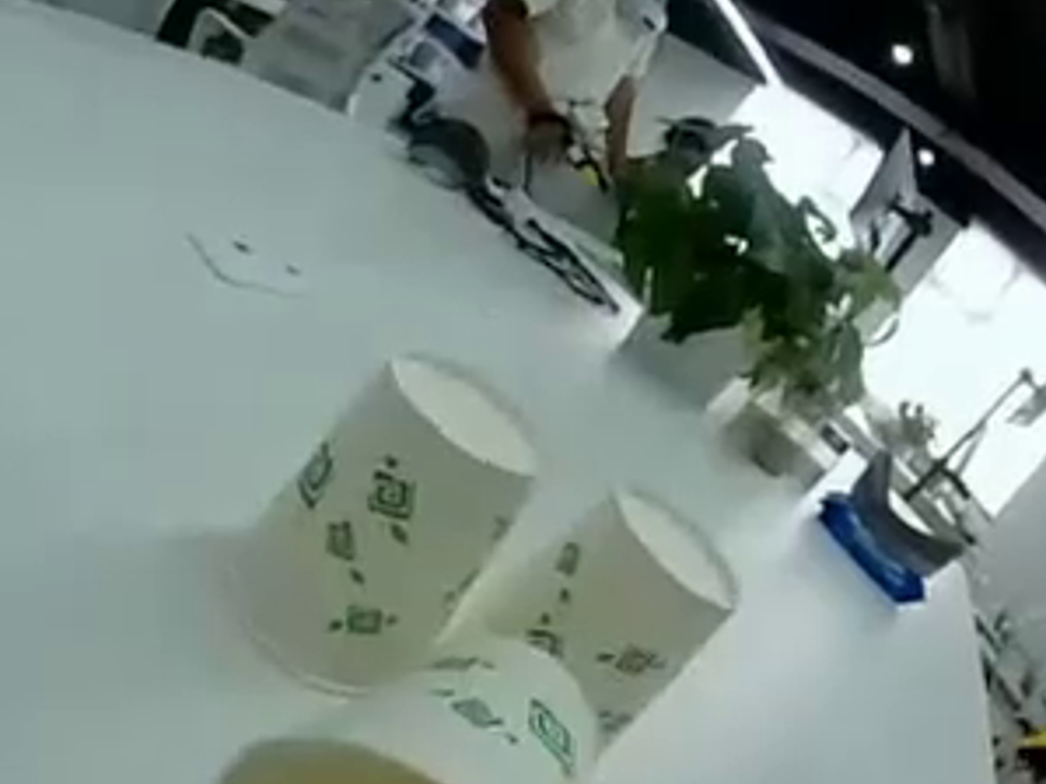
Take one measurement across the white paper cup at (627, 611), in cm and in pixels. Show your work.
Real size ≈ 5.3 cm
Edges: (556, 544), (683, 664)
Size in the image = √((683 - 556)² + (664 - 544)²) = 175 px
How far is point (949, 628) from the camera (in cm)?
92.7
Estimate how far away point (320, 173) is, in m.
0.652
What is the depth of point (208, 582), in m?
0.209
